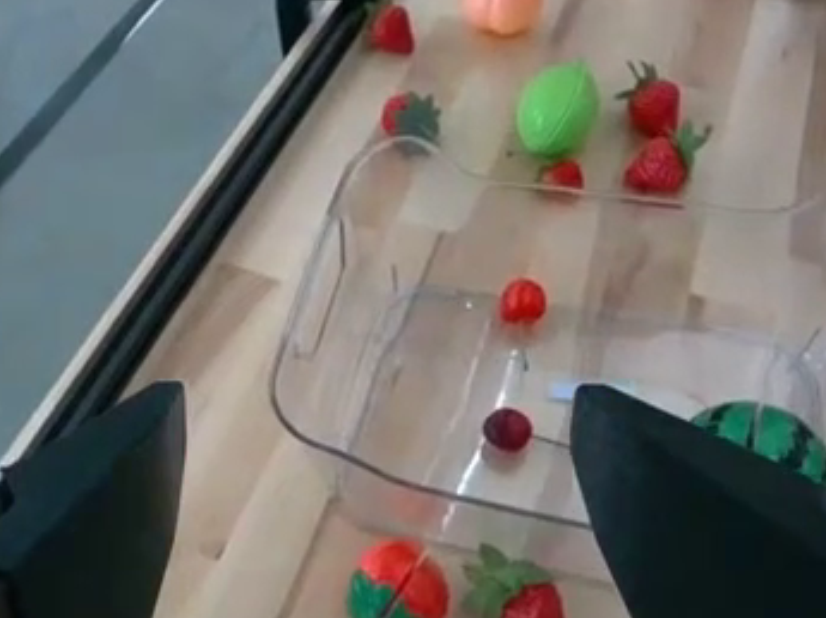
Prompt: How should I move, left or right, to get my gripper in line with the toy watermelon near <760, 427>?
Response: right

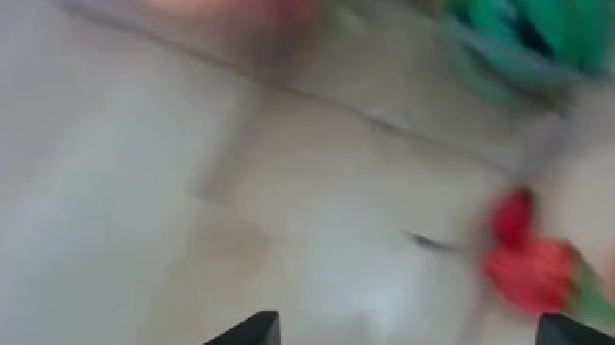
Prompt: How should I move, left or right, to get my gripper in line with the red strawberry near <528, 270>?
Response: right

